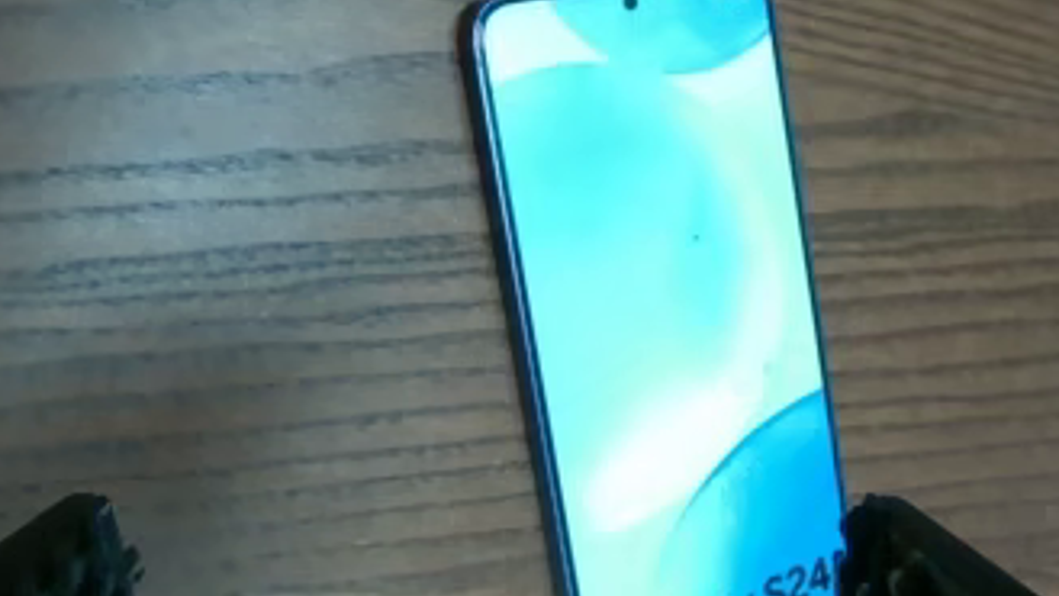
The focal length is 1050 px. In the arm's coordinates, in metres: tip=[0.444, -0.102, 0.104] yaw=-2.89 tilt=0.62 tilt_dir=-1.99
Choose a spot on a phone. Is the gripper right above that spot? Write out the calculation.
Phone: at (635, 146)
Spot straight below the gripper: (204, 370)
Error right in the picture ≈ 0.090 m
Error up in the picture ≈ 0.045 m
Picture right, in the arm's axes = (cos(yaw), sin(yaw)) = (cos(-2.89), sin(-2.89)) = (-0.969, -0.249)
Picture up, in the arm's axes = (-sin(yaw), cos(yaw)) = (0.249, -0.969)
Move = error right × picture right + error up × picture up = 0.090 × (-0.969, -0.249) + 0.045 × (0.249, -0.969) = (-0.076, -0.066) m
Target = tip + move = (0.444, -0.102) + (-0.076, -0.066) = (0.368, -0.168) m
Length of the move = √((-0.076)² + (-0.066)²) = 0.101 m
Lined up (within 0.02 m)? 0.101 ≥ 0.02, so no
